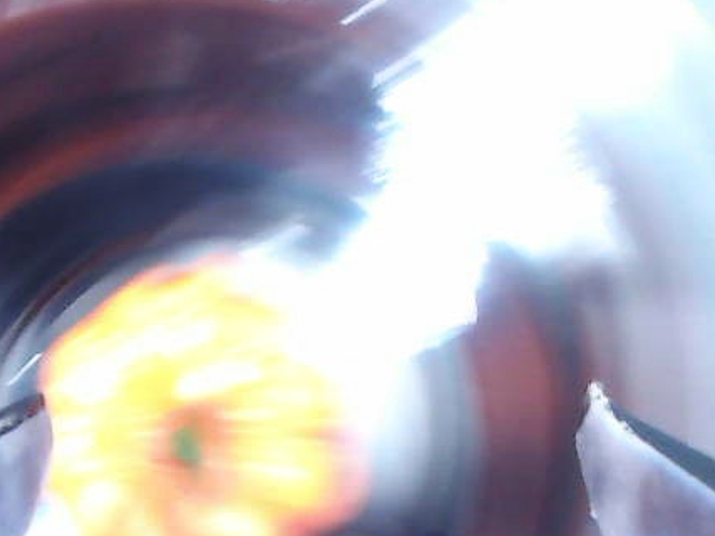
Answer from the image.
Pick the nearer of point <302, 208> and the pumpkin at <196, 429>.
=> The pumpkin at <196, 429>
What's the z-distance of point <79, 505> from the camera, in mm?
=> 166 mm
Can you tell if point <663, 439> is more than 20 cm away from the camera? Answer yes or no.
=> No
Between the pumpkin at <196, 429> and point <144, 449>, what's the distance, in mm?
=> 12 mm
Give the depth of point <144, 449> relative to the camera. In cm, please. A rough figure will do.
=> 17 cm
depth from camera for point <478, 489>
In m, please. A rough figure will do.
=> 0.25 m
